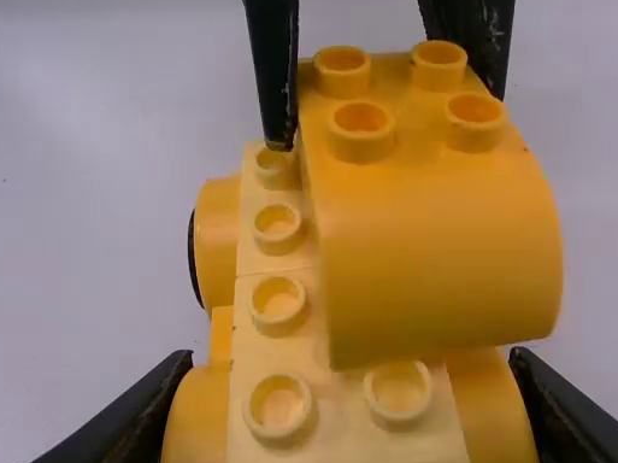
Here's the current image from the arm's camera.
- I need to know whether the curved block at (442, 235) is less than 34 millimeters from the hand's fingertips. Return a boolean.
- false
